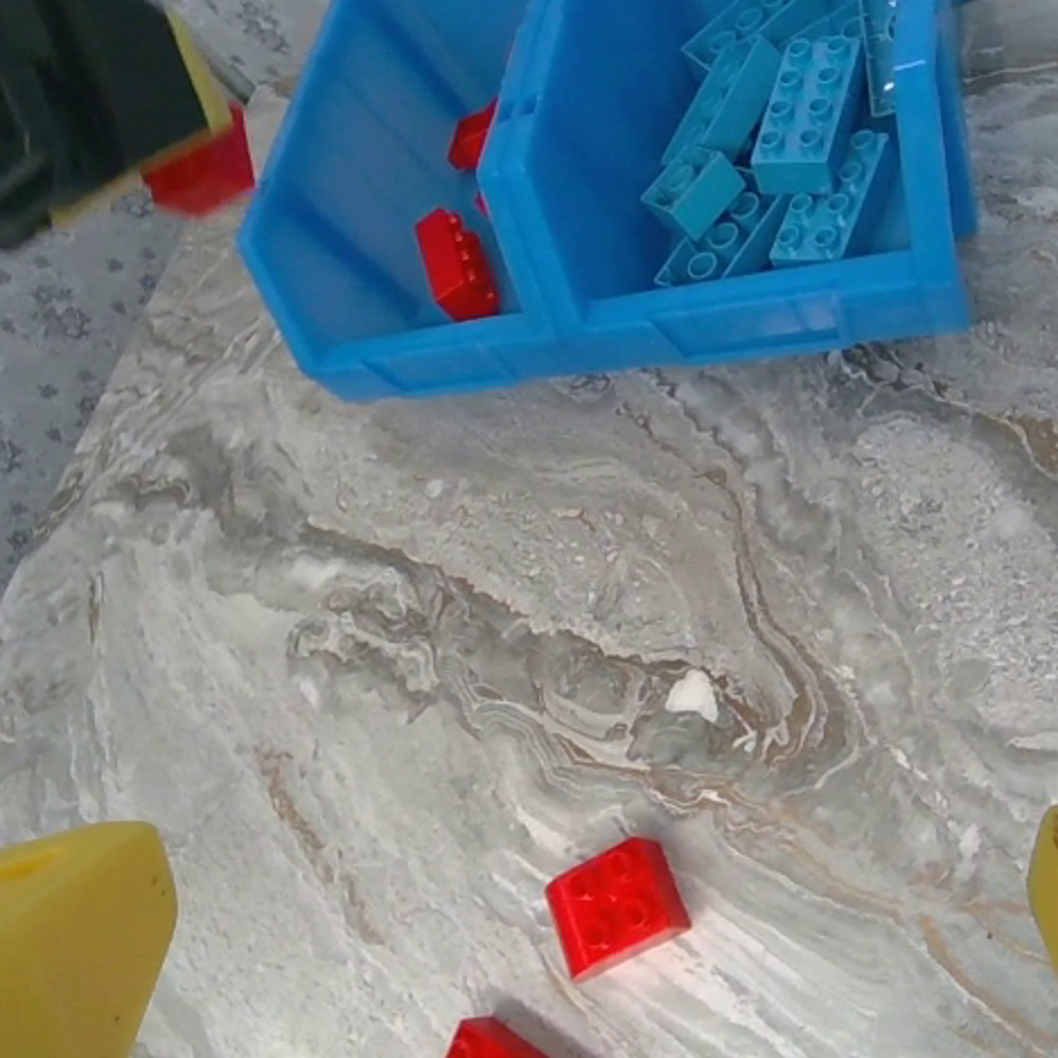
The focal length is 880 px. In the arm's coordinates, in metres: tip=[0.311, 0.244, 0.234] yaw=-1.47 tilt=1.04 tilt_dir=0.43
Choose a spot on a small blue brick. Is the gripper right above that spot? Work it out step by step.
Small blue brick: at (817, 102)
Spot straight below the gripper: (958, 950)
Gap right in the image ≈ 0.020 m (measured parallel to the ground, though from here the point appears left of the landing spot)
Gap up in the image ≈ 0.306 m
Image right, in the arm's axes = (cos(yaw), sin(yaw)) = (cos(-1.47), sin(-1.47)) = (0.101, -0.995)
Image up, in the arm's axes = (-sin(yaw), cos(yaw)) = (0.995, 0.101)
Move = gap right * image right + gap up * image up = 0.020 * (0.101, -0.995) + 0.306 * (0.995, 0.101) = (0.306, 0.011) m
Target = tip + move = (0.311, 0.244) + (0.306, 0.011) = (0.617, 0.255) m
Length of the move = sqrt(0.306^2 + 0.011^2) = 0.306 m
Lined up (within 0.02 m)? 0.306 >= 0.02, so no
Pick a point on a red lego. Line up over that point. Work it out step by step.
Red lego: at (616, 905)
Spot straight below the gripper: (958, 950)
Gap right in the image ≈ -0.103 m
Gap up in the image ≈ 0.017 m
Image right, in the arm's axes = (cos(yaw), sin(yaw)) = (cos(-1.47), sin(-1.47)) = (0.101, -0.995)
Image up, in the arm's axes = (-sin(yaw), cos(yaw)) = (0.995, 0.101)
Move = gap right * image right + gap up * image up = -0.103 * (0.101, -0.995) + 0.017 * (0.995, 0.101) = (0.007, 0.104) m
Target = tip + move = (0.311, 0.244) + (0.007, 0.104) = (0.318, 0.348) m
Length of the move = sqrt(0.007^2 + 0.104^2) = 0.104 m
Lined up already (within 0.02 m)? 0.104 >= 0.02, so no
